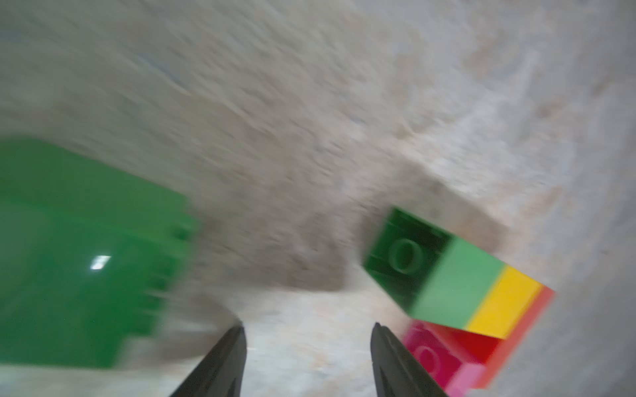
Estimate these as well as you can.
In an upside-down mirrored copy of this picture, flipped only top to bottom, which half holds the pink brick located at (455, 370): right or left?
right
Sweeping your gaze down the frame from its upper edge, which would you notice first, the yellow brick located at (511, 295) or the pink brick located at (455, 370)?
the yellow brick
